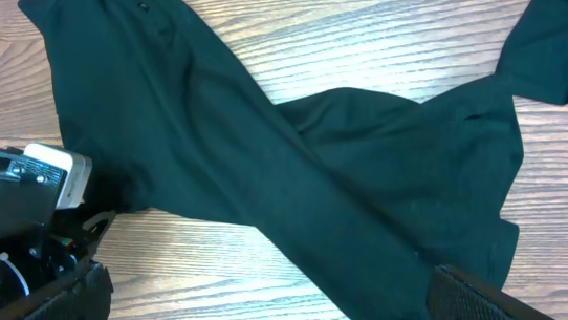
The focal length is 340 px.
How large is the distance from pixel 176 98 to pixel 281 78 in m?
0.119

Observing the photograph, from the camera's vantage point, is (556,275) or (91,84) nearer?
(556,275)

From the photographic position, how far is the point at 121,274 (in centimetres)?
37.4

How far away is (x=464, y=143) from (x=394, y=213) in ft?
0.311

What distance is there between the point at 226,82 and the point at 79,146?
18.6 centimetres

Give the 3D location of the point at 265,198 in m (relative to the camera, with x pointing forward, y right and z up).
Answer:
(0.354, -0.019, -0.040)

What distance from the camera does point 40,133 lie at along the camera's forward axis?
39.7cm

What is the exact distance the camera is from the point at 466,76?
338 mm

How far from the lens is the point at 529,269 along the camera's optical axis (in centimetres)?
32.1

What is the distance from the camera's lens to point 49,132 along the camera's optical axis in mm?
396

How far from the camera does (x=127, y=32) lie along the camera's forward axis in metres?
0.373

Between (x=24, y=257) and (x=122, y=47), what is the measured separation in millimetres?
239

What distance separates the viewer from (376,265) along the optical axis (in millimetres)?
336

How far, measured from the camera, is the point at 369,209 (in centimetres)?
34.2

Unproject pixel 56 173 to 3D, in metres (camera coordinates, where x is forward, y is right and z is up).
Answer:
(0.233, -0.162, -0.010)

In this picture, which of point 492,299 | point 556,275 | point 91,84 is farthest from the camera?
point 91,84

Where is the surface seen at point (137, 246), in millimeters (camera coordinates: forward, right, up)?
(373, -164, -96)

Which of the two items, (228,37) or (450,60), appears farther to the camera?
(228,37)

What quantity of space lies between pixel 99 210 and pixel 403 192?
29.8 cm

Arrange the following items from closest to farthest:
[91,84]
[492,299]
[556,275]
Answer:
[492,299]
[556,275]
[91,84]

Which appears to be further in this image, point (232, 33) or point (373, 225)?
point (232, 33)

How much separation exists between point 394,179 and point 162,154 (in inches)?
9.69

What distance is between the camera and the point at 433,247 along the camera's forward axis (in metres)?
0.331
